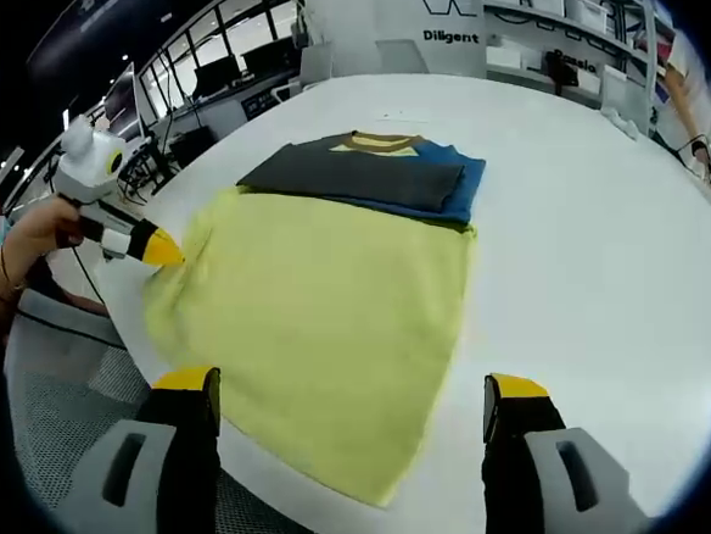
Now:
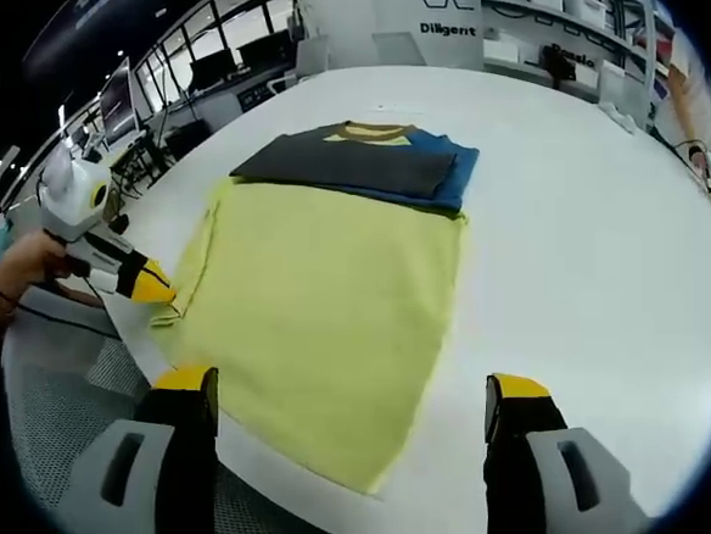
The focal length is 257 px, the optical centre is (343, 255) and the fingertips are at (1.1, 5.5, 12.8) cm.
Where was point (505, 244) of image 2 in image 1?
[513, 255]
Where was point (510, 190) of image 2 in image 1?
[517, 201]
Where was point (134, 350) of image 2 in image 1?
[137, 355]
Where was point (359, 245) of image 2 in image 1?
[367, 258]
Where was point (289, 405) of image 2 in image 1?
[292, 413]
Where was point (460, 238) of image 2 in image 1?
[469, 250]
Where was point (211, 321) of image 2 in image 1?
[214, 329]
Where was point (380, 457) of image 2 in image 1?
[388, 468]
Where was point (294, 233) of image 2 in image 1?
[301, 245]
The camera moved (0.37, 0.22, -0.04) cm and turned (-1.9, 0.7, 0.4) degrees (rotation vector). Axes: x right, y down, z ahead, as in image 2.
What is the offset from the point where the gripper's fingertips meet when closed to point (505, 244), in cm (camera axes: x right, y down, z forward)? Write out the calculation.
In image 1: (513, 255)
Lens distortion: too large to triangulate
Depth by eye ≈ 19.8 cm
Right of the camera ≈ 14.6 cm
Down from the camera ≈ -1.0 cm
From the fingertips = (right, down, depth) - fingertips = (14.6, -1.0, 19.8) - (1.1, 5.5, 12.8) = (13.5, -6.5, 7.0) cm
Between the fingers? no
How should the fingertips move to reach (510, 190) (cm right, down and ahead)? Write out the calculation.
In image 1: (517, 201)
Lens distortion: too large to triangulate
Depth by eye ≈ 24.1 cm
Right of the camera ≈ 19.0 cm
Down from the camera ≈ -7.4 cm
From the fingertips = (right, down, depth) - fingertips = (19.0, -7.4, 24.1) - (1.1, 5.5, 12.8) = (17.9, -12.9, 11.3) cm
Between the fingers? no
